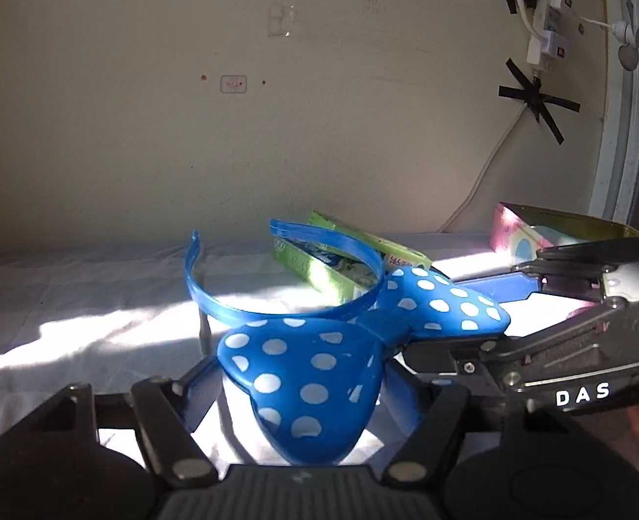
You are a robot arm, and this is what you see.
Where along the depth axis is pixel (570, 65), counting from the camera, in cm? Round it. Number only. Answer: 52
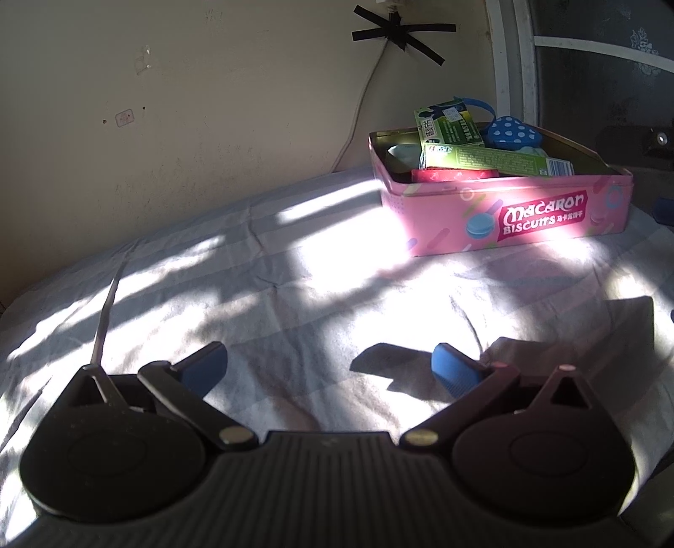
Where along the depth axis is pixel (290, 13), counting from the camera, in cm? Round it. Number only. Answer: 39
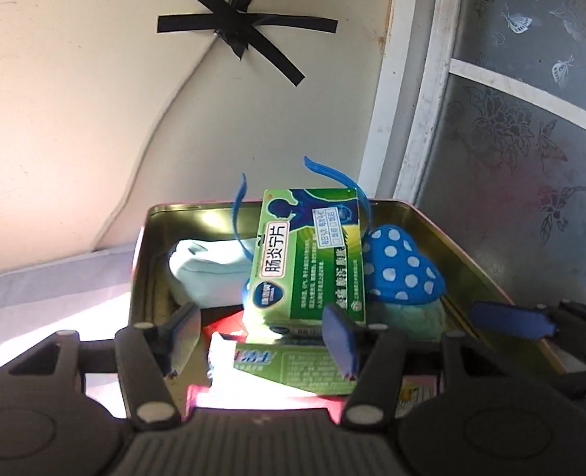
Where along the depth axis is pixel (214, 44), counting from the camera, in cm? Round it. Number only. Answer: 34
